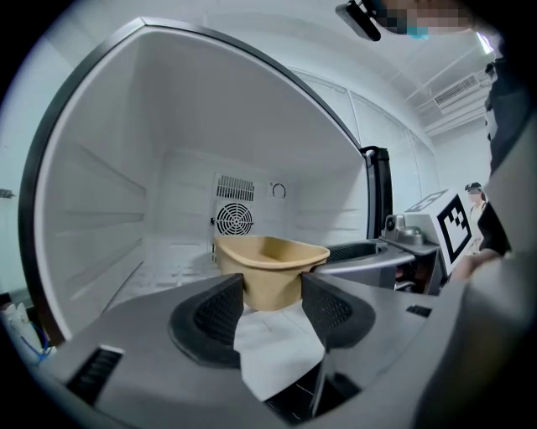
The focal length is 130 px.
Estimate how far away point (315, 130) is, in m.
0.162
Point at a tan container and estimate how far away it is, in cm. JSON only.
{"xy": [271, 264], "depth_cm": 8.8}
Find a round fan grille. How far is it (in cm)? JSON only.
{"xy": [233, 219], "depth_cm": 26.8}
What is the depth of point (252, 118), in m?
0.144
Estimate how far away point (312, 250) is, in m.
0.142
